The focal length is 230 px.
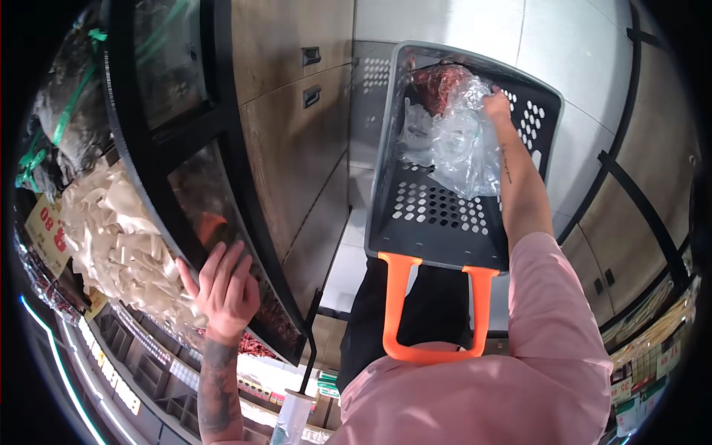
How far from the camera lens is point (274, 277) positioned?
46.9 cm

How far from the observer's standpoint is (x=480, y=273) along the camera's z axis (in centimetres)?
47.7

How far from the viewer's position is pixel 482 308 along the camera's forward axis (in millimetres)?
423

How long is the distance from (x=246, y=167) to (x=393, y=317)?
38.4 cm

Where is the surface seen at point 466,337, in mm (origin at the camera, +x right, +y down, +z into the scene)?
(248, 282, 445)

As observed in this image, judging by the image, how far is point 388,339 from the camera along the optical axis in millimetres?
407

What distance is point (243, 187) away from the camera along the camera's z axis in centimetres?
30.5

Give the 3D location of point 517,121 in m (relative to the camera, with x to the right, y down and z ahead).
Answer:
(0.430, -0.268, 0.474)

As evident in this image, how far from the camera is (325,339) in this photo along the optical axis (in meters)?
2.157

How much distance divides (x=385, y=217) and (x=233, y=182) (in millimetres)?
391

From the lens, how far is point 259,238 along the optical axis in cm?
38.1

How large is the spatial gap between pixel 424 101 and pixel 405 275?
0.588 metres

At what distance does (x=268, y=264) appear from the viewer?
1.414 ft

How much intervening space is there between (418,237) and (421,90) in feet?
1.697

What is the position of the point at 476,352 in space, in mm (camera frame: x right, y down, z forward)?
(242, 283, 375)

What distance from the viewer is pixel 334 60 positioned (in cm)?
50.5
